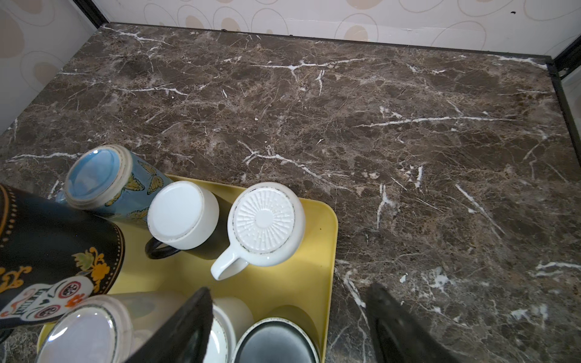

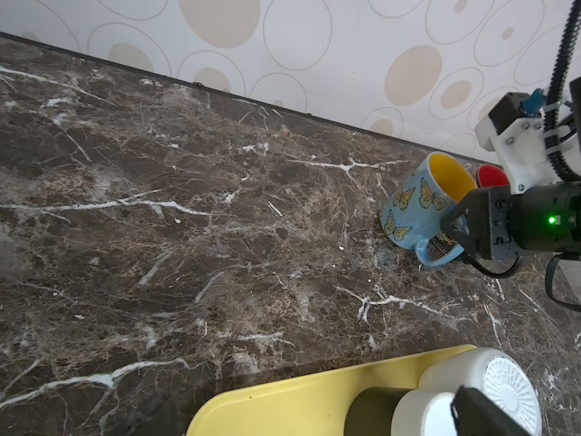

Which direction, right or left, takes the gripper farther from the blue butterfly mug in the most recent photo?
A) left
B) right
A) left
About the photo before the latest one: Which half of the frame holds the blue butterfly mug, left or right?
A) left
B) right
A) left
